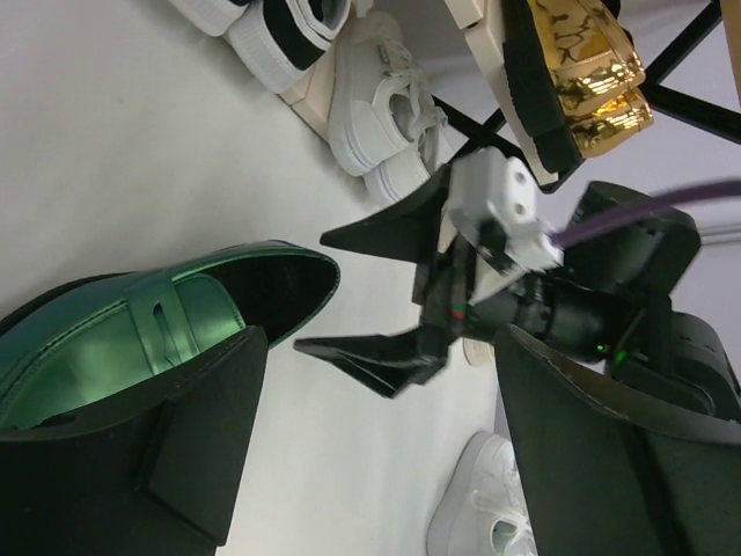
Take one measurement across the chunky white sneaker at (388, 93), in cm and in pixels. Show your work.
Actual size ≈ 10.1 cm
Edges: (334, 93), (420, 93)
Size in pixels = 420 - 334 = 86 px
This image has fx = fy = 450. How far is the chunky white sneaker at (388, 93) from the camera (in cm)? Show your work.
Distance from the camera = focal length × actual size / size in pixels = 450 × 10.1 / 86 = 52.8 cm
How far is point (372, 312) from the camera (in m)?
0.600
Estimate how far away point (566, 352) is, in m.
0.294
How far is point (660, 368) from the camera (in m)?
0.261
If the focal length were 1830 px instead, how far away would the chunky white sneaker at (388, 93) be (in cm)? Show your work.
Distance from the camera = focal length × actual size / size in pixels = 1830 × 10.1 / 86 = 214.9 cm
